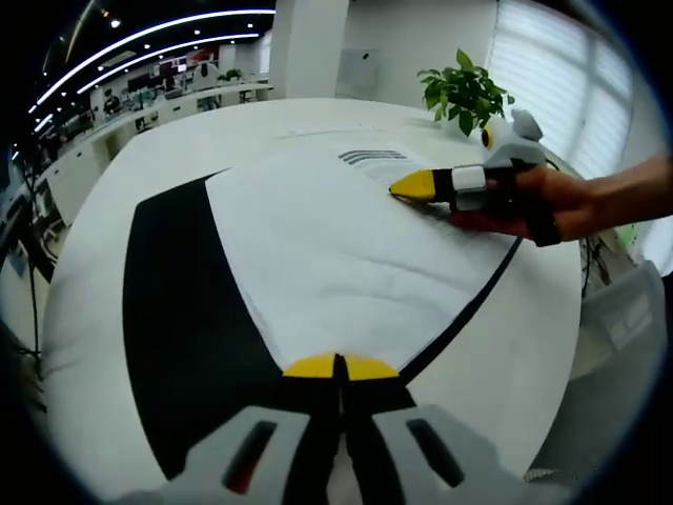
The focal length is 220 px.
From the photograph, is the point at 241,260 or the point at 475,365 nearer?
the point at 475,365

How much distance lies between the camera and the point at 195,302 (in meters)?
0.135

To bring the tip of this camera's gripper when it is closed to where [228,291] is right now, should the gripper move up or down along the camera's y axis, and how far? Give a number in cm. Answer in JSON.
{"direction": "up", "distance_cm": 3.0}

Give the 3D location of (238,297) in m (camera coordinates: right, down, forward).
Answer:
(-0.072, 0.032, 0.144)

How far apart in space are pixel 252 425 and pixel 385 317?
110mm

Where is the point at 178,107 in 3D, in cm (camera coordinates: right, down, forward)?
(-145.8, -131.3, 128.1)

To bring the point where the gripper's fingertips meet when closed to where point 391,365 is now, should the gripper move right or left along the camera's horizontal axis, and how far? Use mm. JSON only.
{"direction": "right", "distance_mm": 28}

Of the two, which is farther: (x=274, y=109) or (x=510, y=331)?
(x=274, y=109)

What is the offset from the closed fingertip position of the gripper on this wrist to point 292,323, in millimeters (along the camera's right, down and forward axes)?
(-33, -13, 18)

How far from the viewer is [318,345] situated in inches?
4.93

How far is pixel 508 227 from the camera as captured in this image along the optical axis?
182 millimetres

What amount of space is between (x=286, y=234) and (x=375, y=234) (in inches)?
3.13

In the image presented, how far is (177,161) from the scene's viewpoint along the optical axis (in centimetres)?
30.0

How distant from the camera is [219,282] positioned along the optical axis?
150 millimetres

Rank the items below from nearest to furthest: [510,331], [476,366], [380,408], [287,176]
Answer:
1. [380,408]
2. [476,366]
3. [510,331]
4. [287,176]

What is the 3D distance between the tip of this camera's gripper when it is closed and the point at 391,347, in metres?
0.031

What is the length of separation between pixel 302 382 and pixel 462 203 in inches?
8.20

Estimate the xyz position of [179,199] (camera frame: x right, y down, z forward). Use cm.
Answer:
(-19.9, -6.6, 21.9)

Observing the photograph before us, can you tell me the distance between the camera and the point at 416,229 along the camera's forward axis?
20.9 cm

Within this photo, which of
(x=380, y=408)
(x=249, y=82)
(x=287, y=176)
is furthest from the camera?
(x=249, y=82)

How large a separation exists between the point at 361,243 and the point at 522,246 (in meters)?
0.247

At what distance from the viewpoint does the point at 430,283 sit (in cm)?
16.3

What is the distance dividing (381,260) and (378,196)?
0.320ft

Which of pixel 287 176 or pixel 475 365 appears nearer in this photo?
pixel 475 365

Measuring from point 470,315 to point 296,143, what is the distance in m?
0.375

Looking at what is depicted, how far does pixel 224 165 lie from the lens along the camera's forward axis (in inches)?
11.23

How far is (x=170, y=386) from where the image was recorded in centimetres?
8.9
